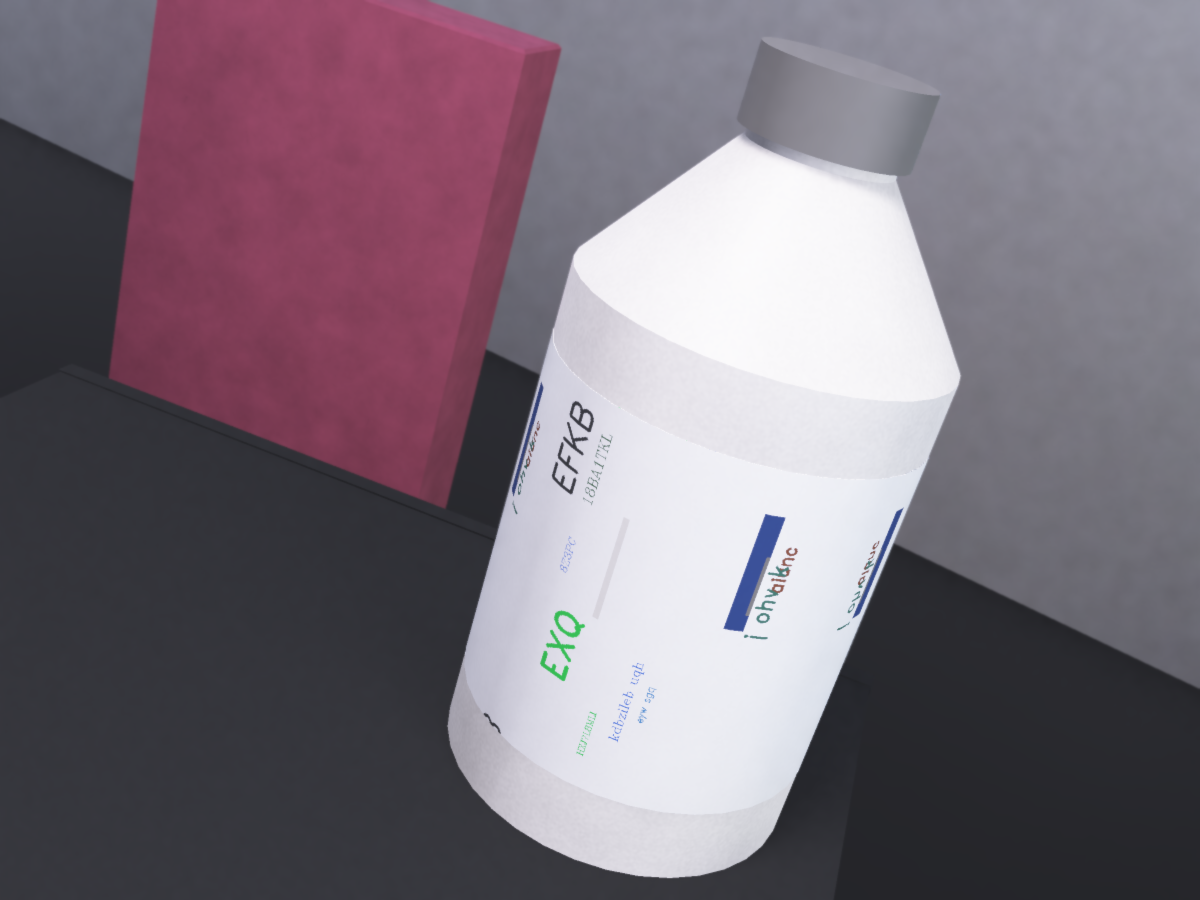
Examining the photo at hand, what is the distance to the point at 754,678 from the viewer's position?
0.222 meters

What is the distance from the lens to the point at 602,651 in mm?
222

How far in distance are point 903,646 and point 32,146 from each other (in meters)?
3.374

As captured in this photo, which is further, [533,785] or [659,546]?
[533,785]

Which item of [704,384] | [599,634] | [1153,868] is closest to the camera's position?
[704,384]

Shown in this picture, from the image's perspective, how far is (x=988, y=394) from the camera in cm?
330.4

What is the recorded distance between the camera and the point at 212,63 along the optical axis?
4.938 ft

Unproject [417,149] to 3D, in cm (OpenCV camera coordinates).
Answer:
(-20.2, -33.2, 146.6)

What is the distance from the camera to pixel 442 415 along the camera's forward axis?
5.203 ft

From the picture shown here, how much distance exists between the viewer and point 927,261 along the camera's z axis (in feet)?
10.806

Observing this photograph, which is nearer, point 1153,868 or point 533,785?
point 533,785

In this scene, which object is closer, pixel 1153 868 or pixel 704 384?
pixel 704 384

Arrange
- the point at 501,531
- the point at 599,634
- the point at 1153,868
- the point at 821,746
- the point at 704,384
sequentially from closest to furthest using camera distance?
1. the point at 704,384
2. the point at 599,634
3. the point at 501,531
4. the point at 821,746
5. the point at 1153,868

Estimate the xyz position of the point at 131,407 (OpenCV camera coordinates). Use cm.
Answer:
(-12.2, -1.1, 34.4)

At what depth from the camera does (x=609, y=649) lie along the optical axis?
221 millimetres

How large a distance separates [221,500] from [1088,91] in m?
3.079

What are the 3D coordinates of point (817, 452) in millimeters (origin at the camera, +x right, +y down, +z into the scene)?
(33, 0, 204)

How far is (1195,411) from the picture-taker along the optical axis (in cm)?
308.7

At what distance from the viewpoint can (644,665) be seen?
22.0cm

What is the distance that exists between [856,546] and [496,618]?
0.217 ft

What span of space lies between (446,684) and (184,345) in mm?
1461

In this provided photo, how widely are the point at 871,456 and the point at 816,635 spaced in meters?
0.035

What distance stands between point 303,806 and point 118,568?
0.258 ft
